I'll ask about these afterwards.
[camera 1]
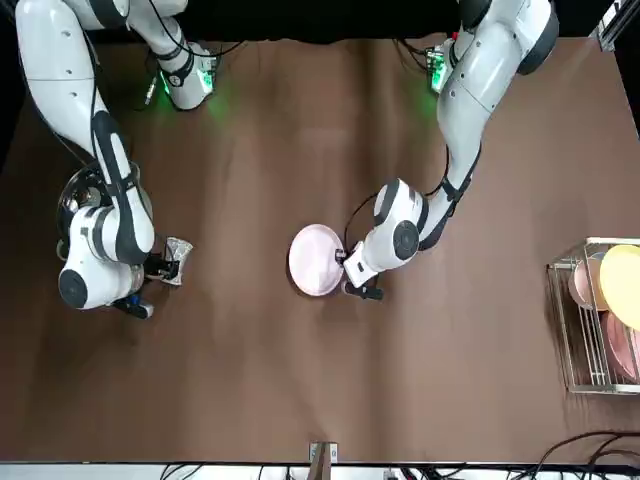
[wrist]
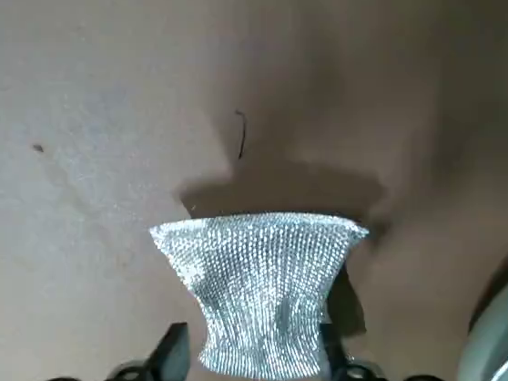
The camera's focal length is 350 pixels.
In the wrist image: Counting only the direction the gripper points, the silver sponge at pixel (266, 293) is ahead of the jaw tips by 0.4 inches.
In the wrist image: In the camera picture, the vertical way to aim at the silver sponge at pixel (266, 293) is up.
